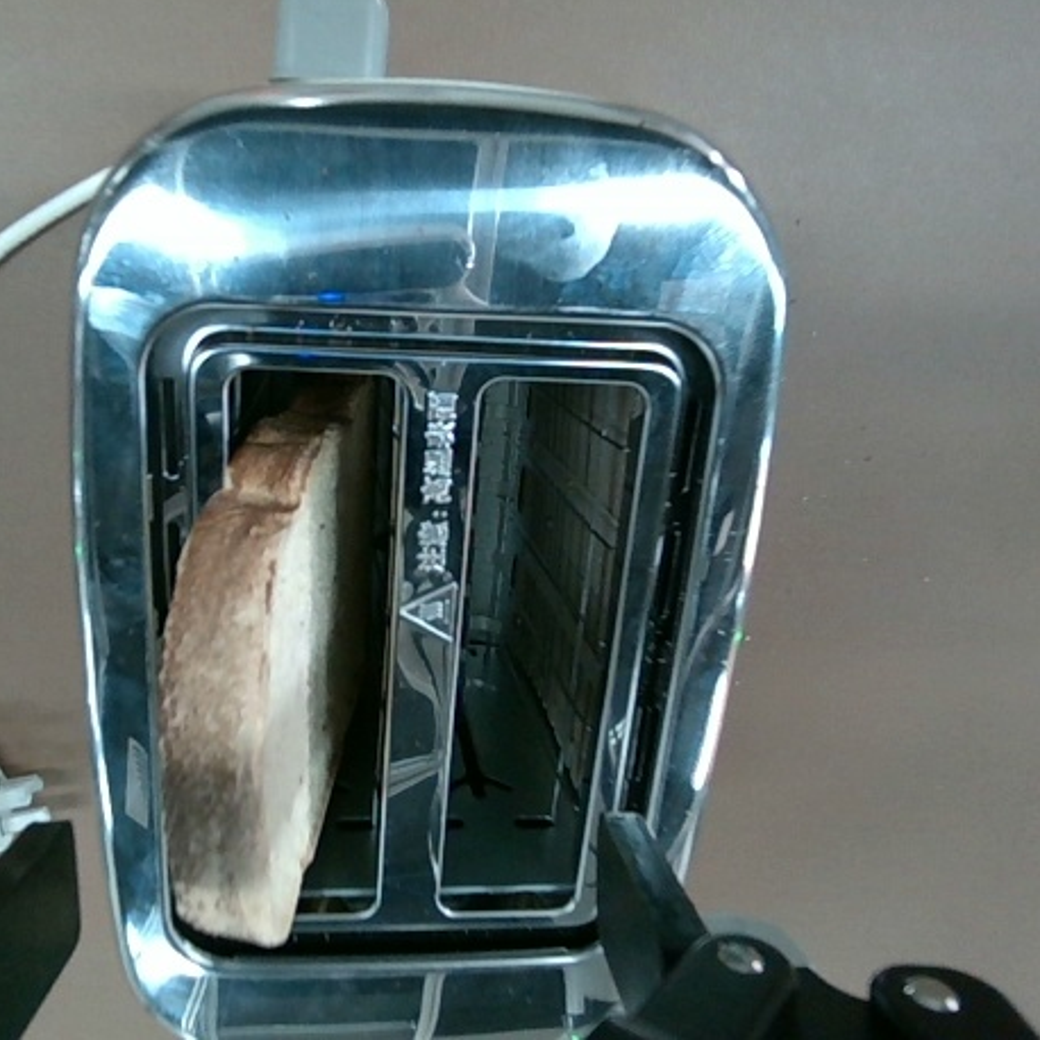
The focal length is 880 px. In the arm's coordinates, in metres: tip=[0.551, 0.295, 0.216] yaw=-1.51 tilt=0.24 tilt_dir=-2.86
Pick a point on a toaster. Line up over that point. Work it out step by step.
Toaster: pixel (543, 273)
Going straight down, the gripper lands at: (343, 698)
Offset right in the image ≈ 0.044 m
Offset up in the image ≈ 0.099 m
Image right, in the arm's axes = (cos(yaw), sin(yaw)) = (cos(-1.51), sin(-1.51)) = (0.061, -0.998)
Image up, in the arm's axes = (-sin(yaw), cos(yaw)) = (0.998, 0.061)
Move = offset right × image right + offset up × image up = 0.044 × (0.061, -0.998) + 0.099 × (0.998, 0.061) = (0.101, -0.038) m
New position = tip + move = (0.551, 0.295) + (0.101, -0.038) = (0.652, 0.257) m
Distance to move = √(0.101² + (-0.038)²) = 0.108 m
Lined up before the move (within 0.02 m)? 0.108 ≥ 0.02, so no
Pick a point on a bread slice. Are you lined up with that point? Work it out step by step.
Bread slice: pixel (262, 671)
Going straight down, the gripper lands at: (343, 698)
Offset right in the image ≈ -0.012 m
Offset up in the image ≈ 0.034 m
Image right, in the arm's axes = (cos(yaw), sin(yaw)) = (cos(-1.51), sin(-1.51)) = (0.061, -0.998)
Image up, in the arm's axes = (-sin(yaw), cos(yaw)) = (0.998, 0.061)
Move = offset right × image right + offset up × image up = -0.012 × (0.061, -0.998) + 0.034 × (0.998, 0.061) = (0.033, 0.014) m
New position = tip + move = (0.551, 0.295) + (0.033, 0.014) = (0.584, 0.309) m
Distance to move = √(0.033² + 0.014²) = 0.036 m
Lined up (within 0.02 m)? 0.036 ≥ 0.02, so no
